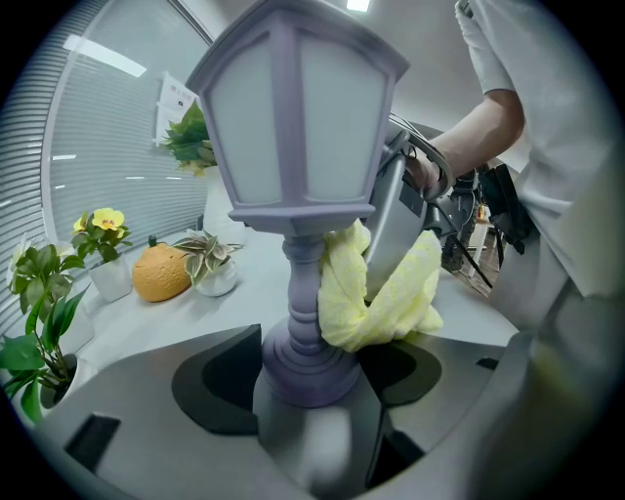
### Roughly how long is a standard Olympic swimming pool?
An Olympic swimming pool is 50 metres long.

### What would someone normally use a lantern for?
Giving light

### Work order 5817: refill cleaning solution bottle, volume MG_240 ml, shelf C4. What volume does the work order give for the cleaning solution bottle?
The work order gives a volume of MG_240 ml.

### What's the depth to the point at [209, 179] in mm?
277 mm

### Estimate how far from the lens the yellow cloth located at [401, 298] is. [mm]
56 mm

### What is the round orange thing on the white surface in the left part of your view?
A pumpkin-like ornament

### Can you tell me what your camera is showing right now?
A purple lantern-style lamp stands close to my gripper beside a crumpled yellow cloth, with potted plants on a white surface to the left and a person in a white top on the right.

